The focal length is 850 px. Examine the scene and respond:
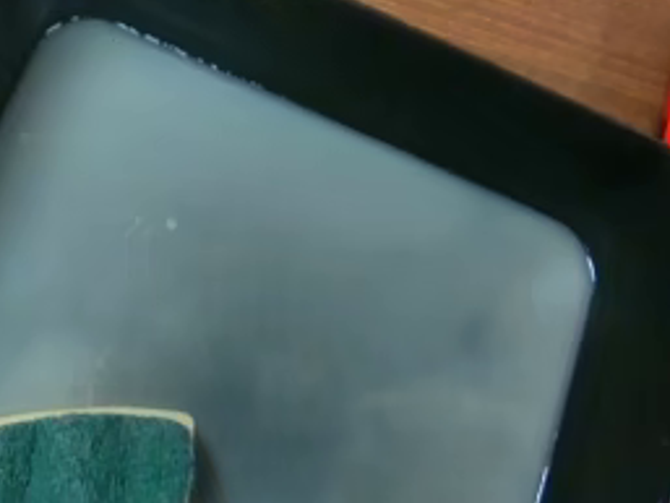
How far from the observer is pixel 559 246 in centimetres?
25.4

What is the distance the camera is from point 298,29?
0.22m

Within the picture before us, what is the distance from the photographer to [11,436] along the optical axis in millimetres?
165

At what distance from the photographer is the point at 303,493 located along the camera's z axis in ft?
0.69

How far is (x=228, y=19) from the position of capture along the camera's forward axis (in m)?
0.22

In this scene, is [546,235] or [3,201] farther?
[546,235]

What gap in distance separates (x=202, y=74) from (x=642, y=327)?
0.13 metres

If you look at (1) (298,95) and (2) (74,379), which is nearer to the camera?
(2) (74,379)

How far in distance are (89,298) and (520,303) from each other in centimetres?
11.8

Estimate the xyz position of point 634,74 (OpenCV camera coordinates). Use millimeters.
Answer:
(91, -54, 285)

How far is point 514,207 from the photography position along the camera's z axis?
0.832 ft

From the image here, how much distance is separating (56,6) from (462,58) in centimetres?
10.5

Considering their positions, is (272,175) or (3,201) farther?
(272,175)

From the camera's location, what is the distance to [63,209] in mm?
212

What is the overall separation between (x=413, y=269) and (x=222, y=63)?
0.252 feet

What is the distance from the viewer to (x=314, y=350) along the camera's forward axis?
22.3 cm

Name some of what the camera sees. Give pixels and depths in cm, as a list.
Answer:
- dark grey metal tray (355, 76): 22.8 cm

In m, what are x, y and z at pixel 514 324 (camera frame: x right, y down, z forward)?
(0.048, 0.021, 0.243)
